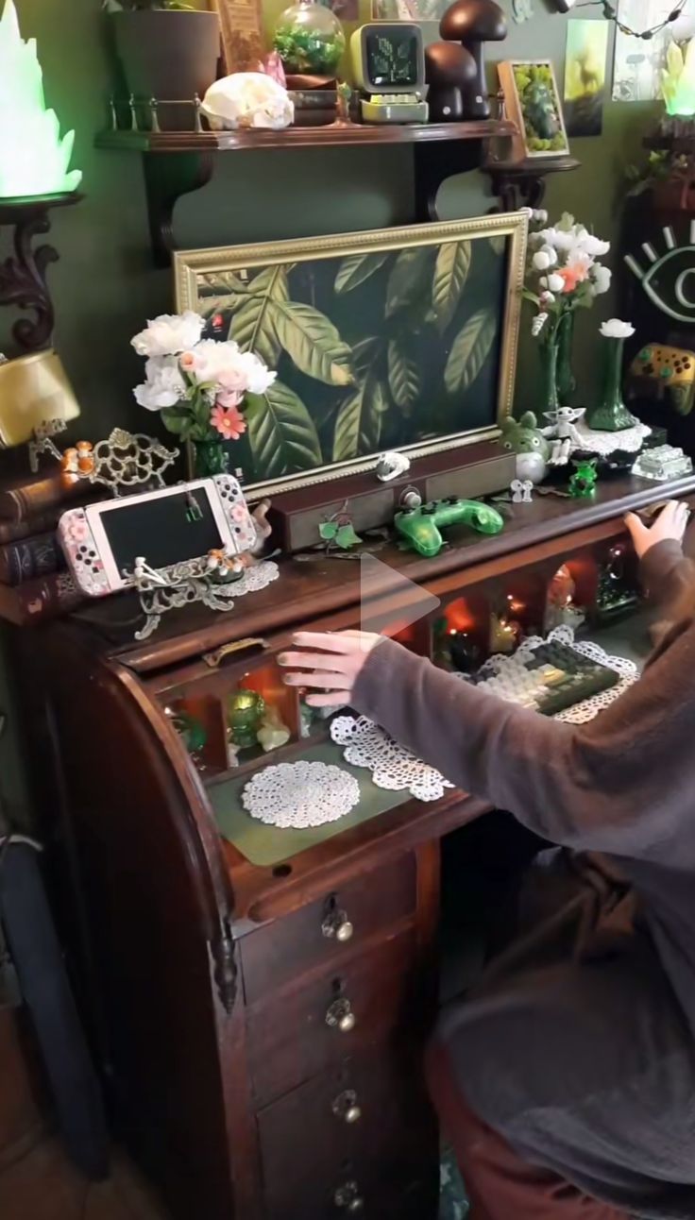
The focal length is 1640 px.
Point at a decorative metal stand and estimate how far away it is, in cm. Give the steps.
Location: (192, 588)
Opposite edges: (139, 596), (279, 575)
Span in the image = sqrt((279 - 139)^2 + (596 - 575)^2) = 142 px
Actual span: about 18.2 cm
Depth = focal length * actual span / span in the image = 1640 * 18.2 / 142 = 210.2 cm
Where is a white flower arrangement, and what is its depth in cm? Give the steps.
Location: (196, 379)
Opposite edges: (141, 330), (245, 421)
Span in the image = sqrt((245 - 141)^2 + (421 - 330)^2) = 138 px
Actual span: about 17.9 cm
Depth = focal length * actual span / span in the image = 1640 * 17.9 / 138 = 212.7 cm
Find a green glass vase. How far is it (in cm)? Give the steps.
Location: (611, 396)
Opposite edges: (608, 431), (616, 339)
Span in the image = sqrt((616 - 608)^2 + (431 - 339)^2) = 92 px
Actual span: about 14.9 cm
Depth = focal length * actual span / span in the image = 1640 * 14.9 / 92 = 265.6 cm
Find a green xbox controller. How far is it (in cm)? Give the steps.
Location: (442, 516)
Opposite edges: (398, 531), (498, 513)
Span in the image = sqrt((498 - 398)^2 + (531 - 513)^2) = 102 px
Actual span: about 14.5 cm
Depth = focal length * actual span / span in the image = 1640 * 14.5 / 102 = 233.1 cm
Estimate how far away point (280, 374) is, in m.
2.324
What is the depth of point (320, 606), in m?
2.151
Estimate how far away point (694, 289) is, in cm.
284.4
